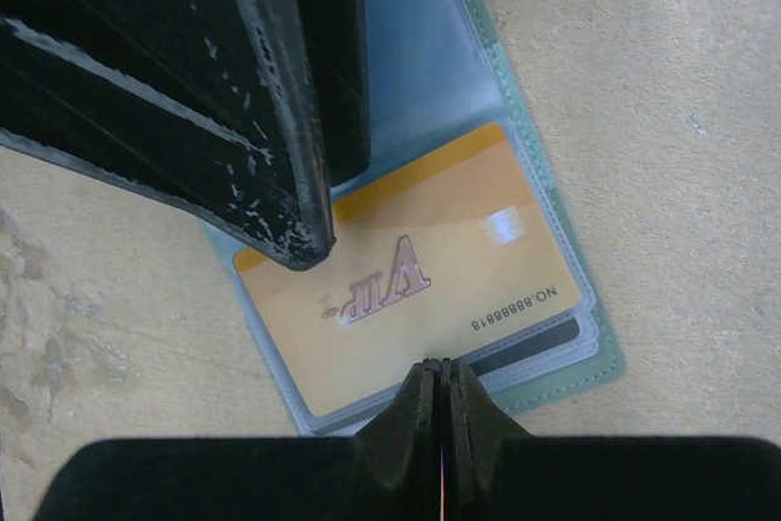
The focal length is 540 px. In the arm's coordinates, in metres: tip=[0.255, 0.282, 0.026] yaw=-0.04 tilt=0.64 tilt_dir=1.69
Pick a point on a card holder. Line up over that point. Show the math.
Card holder: pixel (442, 87)
Going straight down, the gripper lands at: (449, 363)
Gap right in the image ≈ -0.002 m
Gap up in the image ≈ 0.082 m
Image right, in the arm's axes = (cos(yaw), sin(yaw)) = (cos(-0.04), sin(-0.04)) = (0.999, -0.040)
Image up, in the arm's axes = (-sin(yaw), cos(yaw)) = (0.040, 0.999)
Move = gap right × image right + gap up × image up = -0.002 × (0.999, -0.040) + 0.082 × (0.040, 0.999) = (0.001, 0.082) m
Target = tip + move = (0.255, 0.282) + (0.001, 0.082) = (0.256, 0.364) m
Distance to move = √(0.001² + 0.082²) = 0.082 m
Lined up to begin with (within 0.02 m)? 0.082 ≥ 0.02, so no
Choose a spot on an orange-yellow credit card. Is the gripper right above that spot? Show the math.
Orange-yellow credit card: pixel (442, 274)
Going straight down, the gripper lands at: (449, 363)
Gap right in the image ≈ -0.001 m
Gap up in the image ≈ 0.029 m
Image right, in the arm's axes = (cos(yaw), sin(yaw)) = (cos(-0.04), sin(-0.04)) = (0.999, -0.040)
Image up, in the arm's axes = (-sin(yaw), cos(yaw)) = (0.040, 0.999)
Move = gap right × image right + gap up × image up = -0.001 × (0.999, -0.040) + 0.029 × (0.040, 0.999) = (0.000, 0.029) m
Target = tip + move = (0.255, 0.282) + (0.000, 0.029) = (0.255, 0.311) m
Distance to move = √(0.000² + 0.029²) = 0.029 m
Lined up (within 0.02 m)? 0.029 ≥ 0.02, so no
